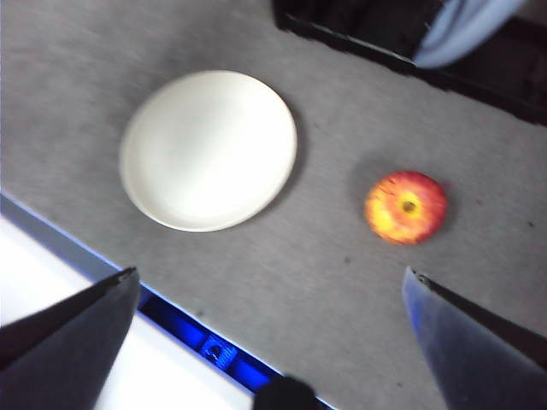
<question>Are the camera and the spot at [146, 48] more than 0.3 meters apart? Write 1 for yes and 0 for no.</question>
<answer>1</answer>
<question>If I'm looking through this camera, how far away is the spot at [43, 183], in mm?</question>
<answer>478 millimeters.</answer>
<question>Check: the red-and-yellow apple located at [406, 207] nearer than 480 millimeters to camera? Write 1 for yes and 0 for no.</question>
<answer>1</answer>
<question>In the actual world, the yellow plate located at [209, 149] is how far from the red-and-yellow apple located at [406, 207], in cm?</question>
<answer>24 centimeters.</answer>
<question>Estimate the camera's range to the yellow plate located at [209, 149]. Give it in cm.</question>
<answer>46 centimeters.</answer>
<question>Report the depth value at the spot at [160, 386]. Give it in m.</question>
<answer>0.39 meters.</answer>
